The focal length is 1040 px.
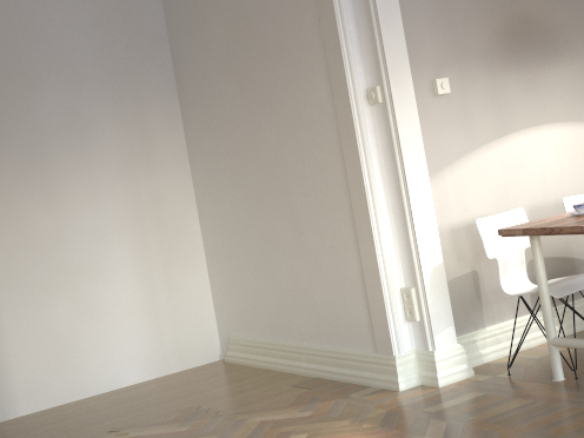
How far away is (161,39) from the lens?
6891 millimetres

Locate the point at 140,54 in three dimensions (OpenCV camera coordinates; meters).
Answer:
(-0.99, -1.08, 6.81)

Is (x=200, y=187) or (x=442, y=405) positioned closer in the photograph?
(x=442, y=405)

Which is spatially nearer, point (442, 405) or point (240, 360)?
point (442, 405)

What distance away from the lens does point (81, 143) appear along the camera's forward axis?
659cm

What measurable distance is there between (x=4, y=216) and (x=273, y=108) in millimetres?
1781

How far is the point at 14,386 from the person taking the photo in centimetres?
633

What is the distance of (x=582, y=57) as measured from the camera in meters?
6.12

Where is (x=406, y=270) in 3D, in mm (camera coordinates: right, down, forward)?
(585, 259, 5341)

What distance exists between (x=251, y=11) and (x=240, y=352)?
86.3 inches

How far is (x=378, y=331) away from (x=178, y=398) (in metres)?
1.35

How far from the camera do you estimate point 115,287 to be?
6.67m

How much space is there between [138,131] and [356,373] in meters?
2.26

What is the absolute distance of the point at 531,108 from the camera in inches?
232

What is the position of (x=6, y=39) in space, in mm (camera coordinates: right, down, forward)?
(-1747, -1099, 6362)

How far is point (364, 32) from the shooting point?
5.28 metres

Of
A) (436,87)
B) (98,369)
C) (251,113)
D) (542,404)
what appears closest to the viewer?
(542,404)

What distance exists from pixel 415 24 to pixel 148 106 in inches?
82.9

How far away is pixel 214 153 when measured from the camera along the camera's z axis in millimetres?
6629

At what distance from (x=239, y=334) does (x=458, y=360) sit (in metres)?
1.88

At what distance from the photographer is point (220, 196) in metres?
6.66

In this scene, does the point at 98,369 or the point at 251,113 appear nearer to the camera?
the point at 251,113

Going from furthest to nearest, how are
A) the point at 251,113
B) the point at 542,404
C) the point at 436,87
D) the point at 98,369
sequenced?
1. the point at 98,369
2. the point at 251,113
3. the point at 436,87
4. the point at 542,404
